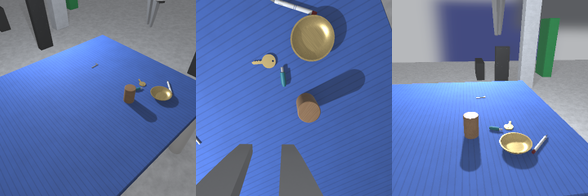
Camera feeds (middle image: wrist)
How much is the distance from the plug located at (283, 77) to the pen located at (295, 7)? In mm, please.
130mm
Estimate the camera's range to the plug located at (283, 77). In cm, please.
33.2cm
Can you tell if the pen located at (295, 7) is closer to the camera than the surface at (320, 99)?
Yes
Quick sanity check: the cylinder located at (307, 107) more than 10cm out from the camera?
Yes
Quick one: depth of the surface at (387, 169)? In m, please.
0.411m
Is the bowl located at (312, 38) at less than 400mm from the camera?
Yes
